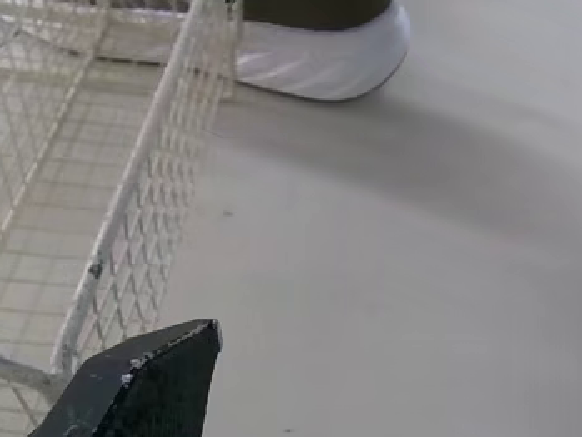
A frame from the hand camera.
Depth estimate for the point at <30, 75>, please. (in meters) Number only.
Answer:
0.374
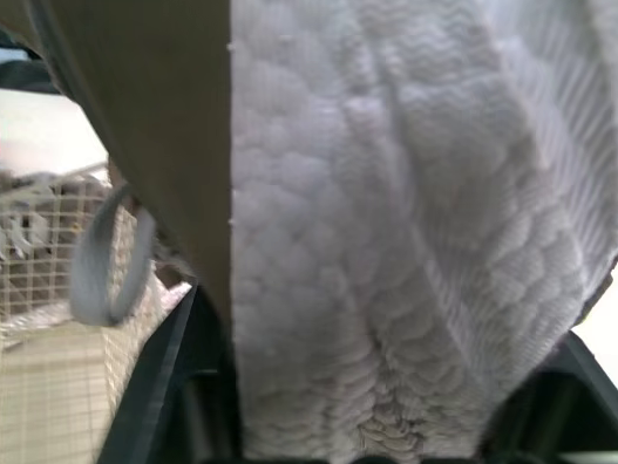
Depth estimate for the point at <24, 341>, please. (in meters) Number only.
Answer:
0.337
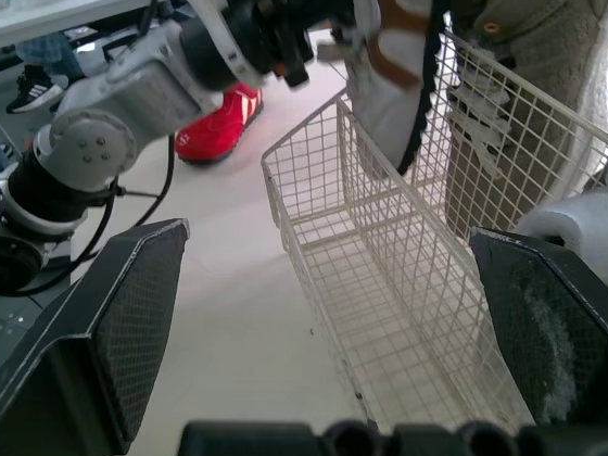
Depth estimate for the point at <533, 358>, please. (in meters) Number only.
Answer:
0.076
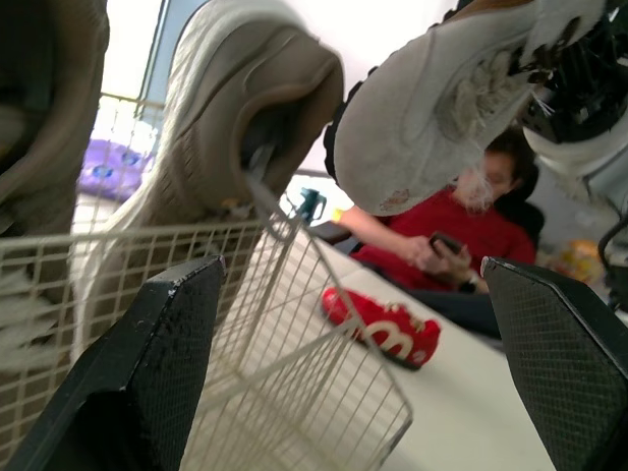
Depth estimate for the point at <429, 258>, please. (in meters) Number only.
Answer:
0.972
